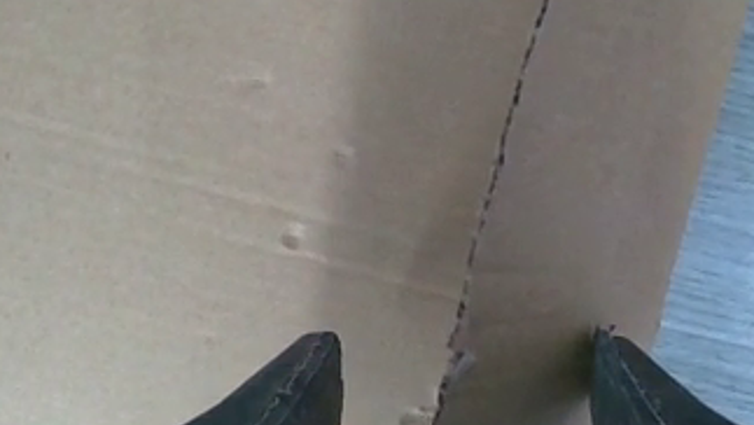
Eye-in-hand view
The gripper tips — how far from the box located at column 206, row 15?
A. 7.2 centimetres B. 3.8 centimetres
A. 7.2 centimetres
